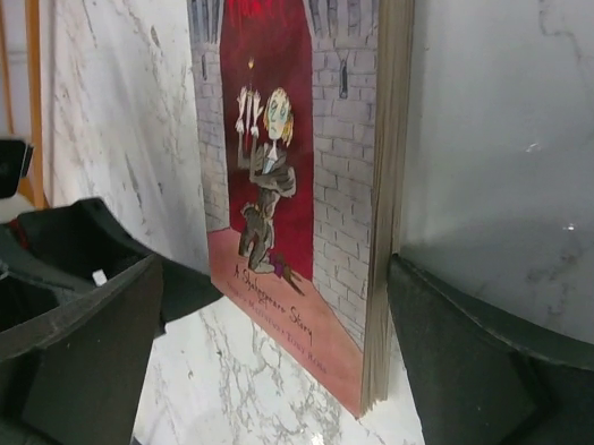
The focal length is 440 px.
| point <92, 208> observed depth | 29.4 centimeters |
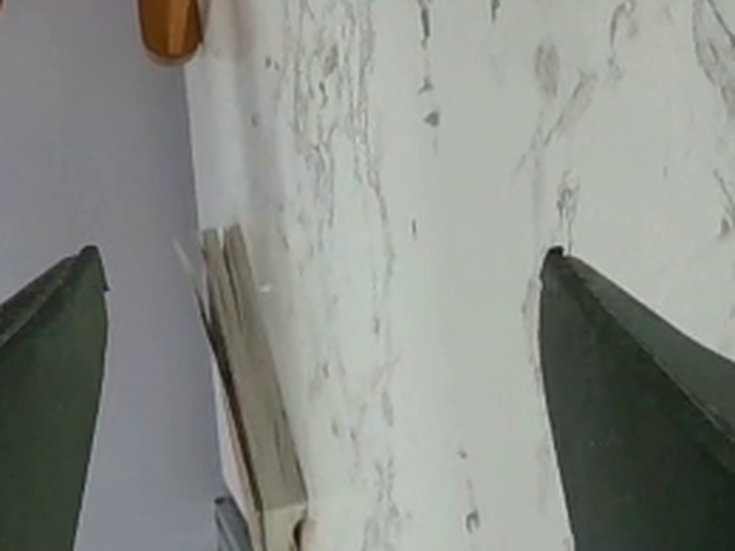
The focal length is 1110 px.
| point <278, 526> observed depth | 59.7 centimeters |
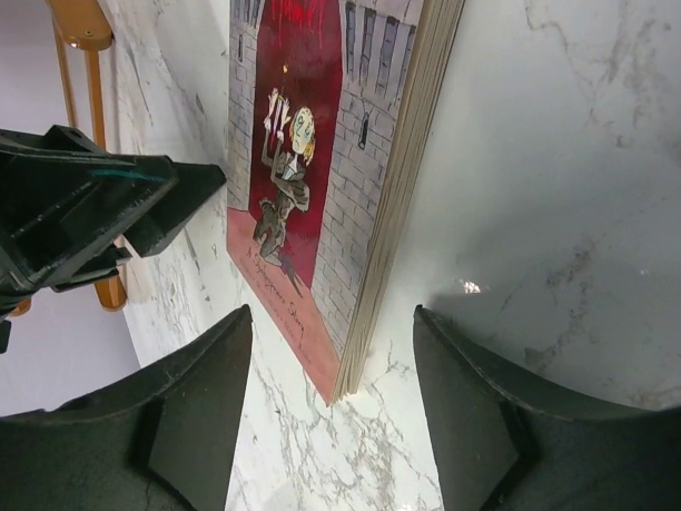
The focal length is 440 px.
| point <608, 224> observed depth | 9.7 centimeters |
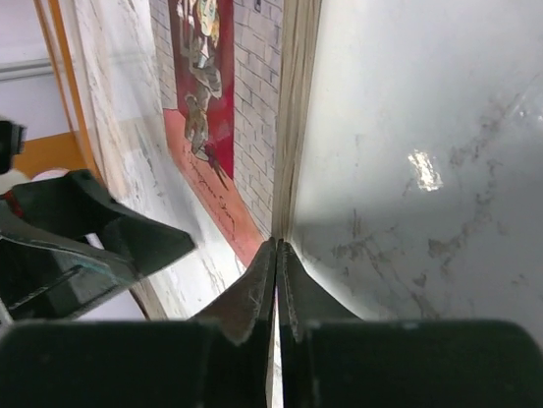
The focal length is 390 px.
| point <529, 128> observed depth | 6.5 centimeters |
